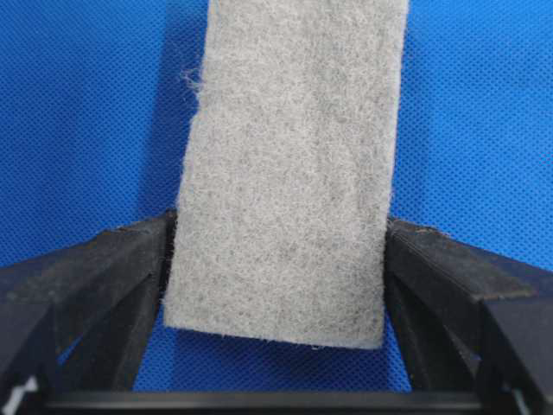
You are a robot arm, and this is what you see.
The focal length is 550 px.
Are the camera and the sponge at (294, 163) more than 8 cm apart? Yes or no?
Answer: Yes
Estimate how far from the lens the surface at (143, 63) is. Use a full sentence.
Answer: In this image, the depth of the surface at (143, 63) is roughly 19.1 cm.
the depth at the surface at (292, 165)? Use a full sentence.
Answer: The scene depth at the surface at (292, 165) is 13.8 cm.
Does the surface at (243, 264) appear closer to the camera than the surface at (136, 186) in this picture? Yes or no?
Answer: Yes
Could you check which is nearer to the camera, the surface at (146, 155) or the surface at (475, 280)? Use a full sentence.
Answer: Of the surface at (146, 155) and the surface at (475, 280), the shallower in depth is the surface at (475, 280).
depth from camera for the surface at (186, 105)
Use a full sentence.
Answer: The distance from the camera to the surface at (186, 105) comes out to 18.6 cm.
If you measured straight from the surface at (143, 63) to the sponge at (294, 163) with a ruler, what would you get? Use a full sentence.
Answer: distance from the surface at (143, 63) to the sponge at (294, 163) is roughly 8.3 cm
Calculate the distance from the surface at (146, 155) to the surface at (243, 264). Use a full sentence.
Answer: The distance of the surface at (146, 155) from the surface at (243, 264) is about 6.7 cm.
